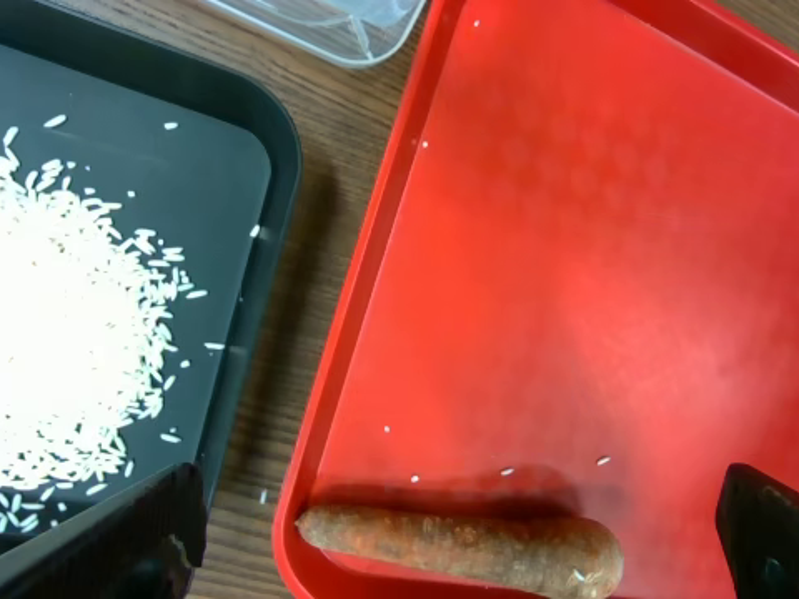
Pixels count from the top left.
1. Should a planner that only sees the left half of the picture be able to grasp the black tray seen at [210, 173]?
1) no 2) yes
2
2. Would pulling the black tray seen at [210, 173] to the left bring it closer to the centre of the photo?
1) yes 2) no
2
